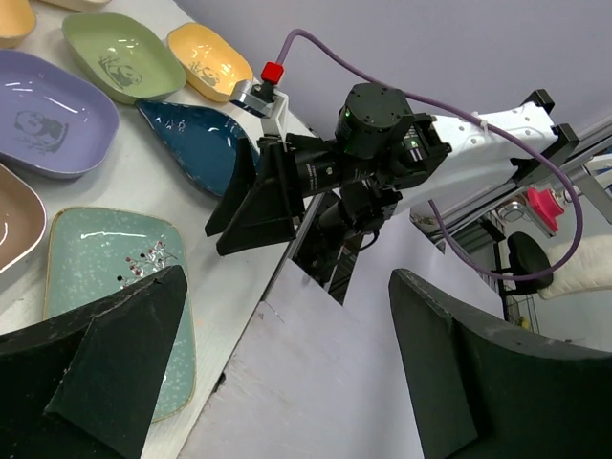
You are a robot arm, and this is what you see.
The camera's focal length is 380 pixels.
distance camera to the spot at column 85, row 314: 94 millimetres.
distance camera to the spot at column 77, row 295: 361 millimetres.
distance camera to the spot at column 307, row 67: 760 millimetres.
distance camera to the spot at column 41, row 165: 396 millimetres.
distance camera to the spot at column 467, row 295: 877 millimetres.
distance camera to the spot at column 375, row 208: 537 millimetres.
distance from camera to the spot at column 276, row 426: 427 millimetres.
